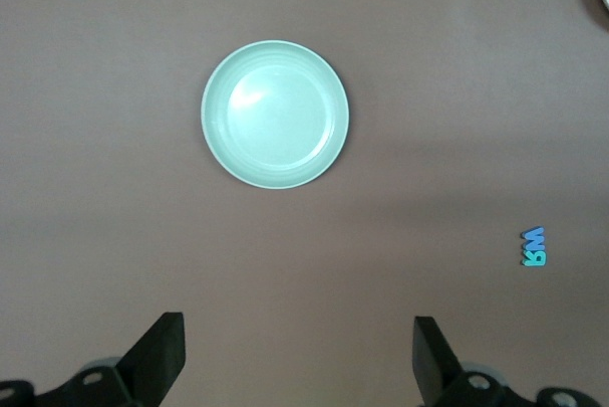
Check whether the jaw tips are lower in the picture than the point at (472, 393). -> no
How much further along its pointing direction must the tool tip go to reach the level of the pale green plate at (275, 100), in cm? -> 39.7
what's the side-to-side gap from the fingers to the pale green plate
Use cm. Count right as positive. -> -5.9
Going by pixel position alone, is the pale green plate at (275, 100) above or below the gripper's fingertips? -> above
